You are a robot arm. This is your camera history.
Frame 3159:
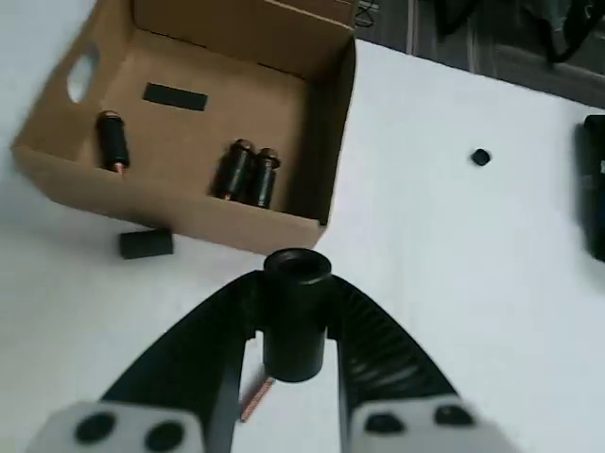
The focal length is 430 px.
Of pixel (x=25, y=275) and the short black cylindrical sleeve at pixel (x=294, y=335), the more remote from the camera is pixel (x=25, y=275).
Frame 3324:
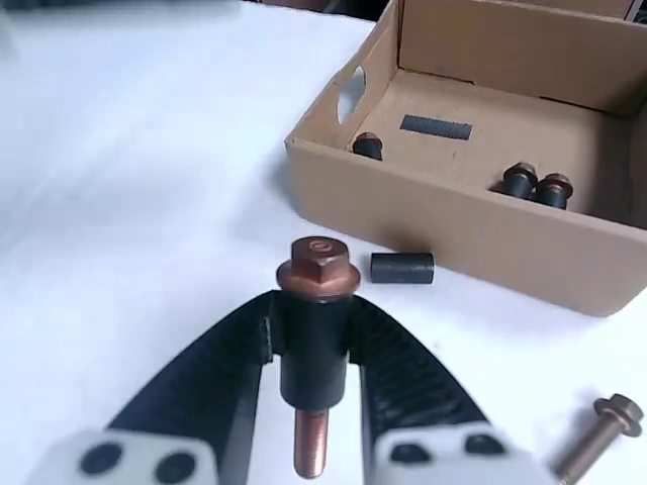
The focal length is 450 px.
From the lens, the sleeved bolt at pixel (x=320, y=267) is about 5 inches away.
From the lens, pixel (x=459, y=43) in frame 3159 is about 57 inches away.
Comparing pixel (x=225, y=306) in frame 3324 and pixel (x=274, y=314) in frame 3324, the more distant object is pixel (x=225, y=306) in frame 3324.
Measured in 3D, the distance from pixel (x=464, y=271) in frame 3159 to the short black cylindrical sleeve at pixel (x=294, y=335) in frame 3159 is 10 inches.
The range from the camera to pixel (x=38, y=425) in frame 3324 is 9 inches.
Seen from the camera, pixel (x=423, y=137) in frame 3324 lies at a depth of 13 inches.
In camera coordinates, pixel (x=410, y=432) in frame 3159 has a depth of 3 inches.
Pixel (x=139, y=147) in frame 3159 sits 13 inches from the camera.
